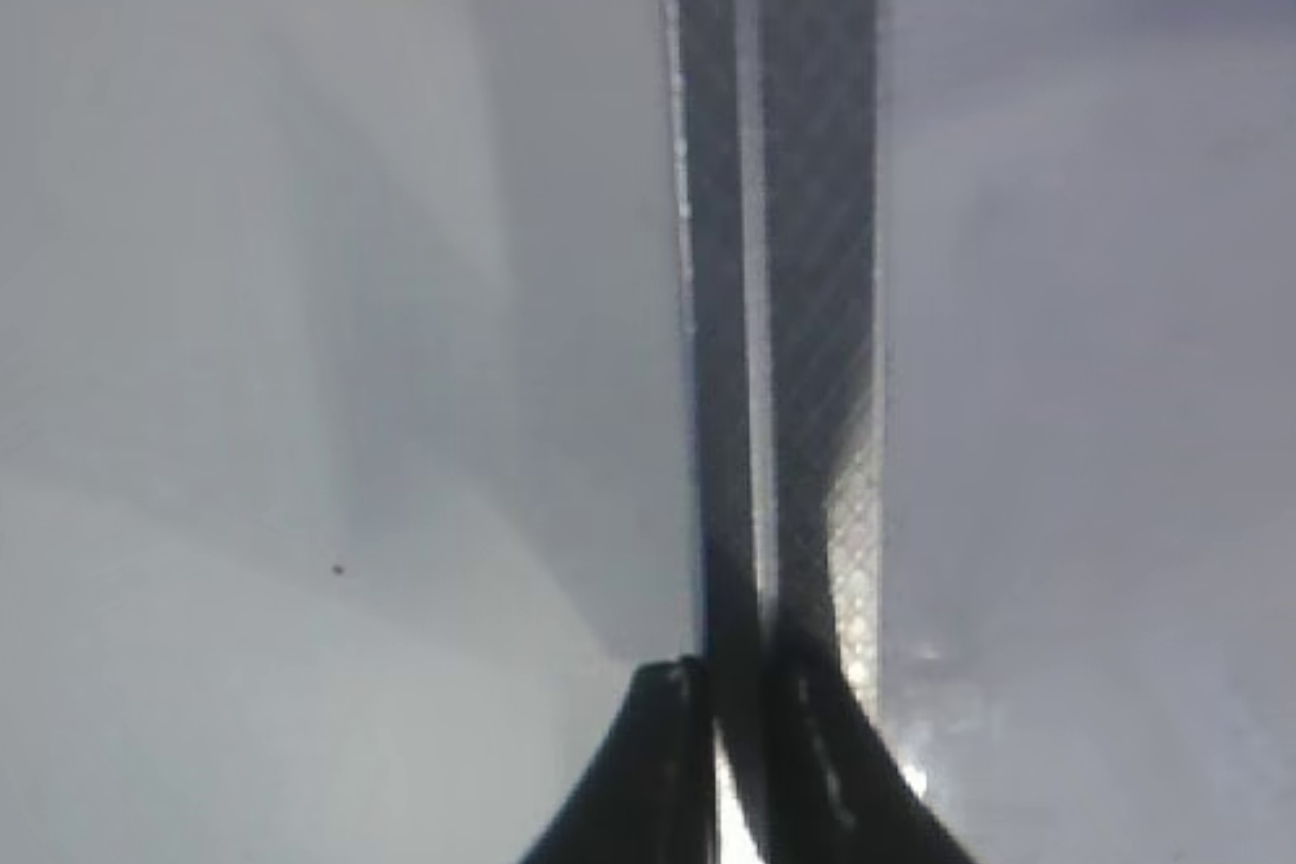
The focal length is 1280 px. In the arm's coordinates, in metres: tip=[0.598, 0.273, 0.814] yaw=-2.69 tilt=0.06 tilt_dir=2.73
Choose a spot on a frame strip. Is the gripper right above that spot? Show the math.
Frame strip: pixel (792, 235)
Where the gripper would land: (741, 749)
Offset right in the picture ≈ 0.003 m
Offset up in the picture ≈ 0.052 m
Picture right, in the arm's axes = (cos(yaw), sin(yaw)) = (cos(-2.69), sin(-2.69)) = (-0.900, -0.436)
Picture up, in the arm's axes = (-sin(yaw), cos(yaw)) = (0.436, -0.900)
Move = offset right · picture right + offset up · picture up = 0.003 · (-0.900, -0.436) + 0.052 · (0.436, -0.900) = (0.020, -0.048) m
Goal = tip + move = (0.598, 0.273) + (0.020, -0.048) = (0.618, 0.225) m
Distance to move = √(0.020² + (-0.048)²) = 0.052 m
Lined up (within 0.02 m)? 0.052 ≥ 0.02, so no
